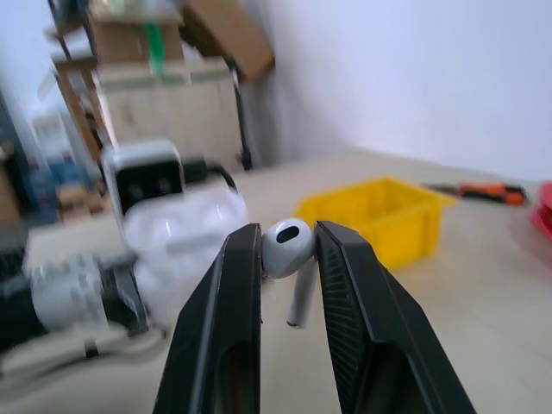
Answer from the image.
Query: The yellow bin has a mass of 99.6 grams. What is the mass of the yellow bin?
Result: The yellow bin has a mass of 99.6 grams.
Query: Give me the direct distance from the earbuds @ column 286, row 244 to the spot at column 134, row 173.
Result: approximately 13.7 cm
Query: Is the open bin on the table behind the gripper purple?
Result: No, the open bin is yellow.
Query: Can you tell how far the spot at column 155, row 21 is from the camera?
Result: approximately 89.8 cm
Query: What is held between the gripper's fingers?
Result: A white earbud
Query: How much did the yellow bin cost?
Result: Can't tell from the photo
